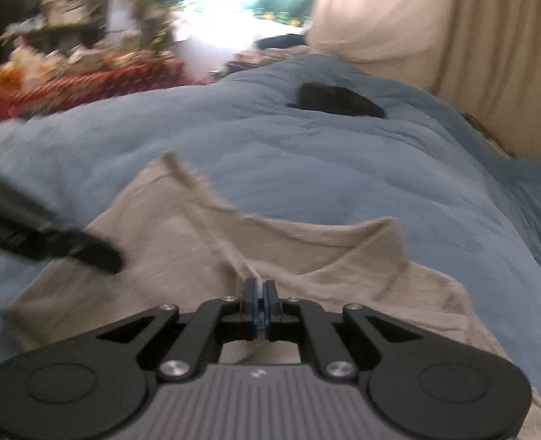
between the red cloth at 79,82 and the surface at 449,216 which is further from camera The red cloth at 79,82 is the farther one.
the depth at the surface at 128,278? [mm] Maybe 189 mm.
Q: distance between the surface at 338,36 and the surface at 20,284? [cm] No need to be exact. The distance is about 178 cm.
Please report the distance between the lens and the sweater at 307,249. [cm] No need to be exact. Its depth is about 23 cm.
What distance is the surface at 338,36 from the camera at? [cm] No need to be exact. 138 cm.
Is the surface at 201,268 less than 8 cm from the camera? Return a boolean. False
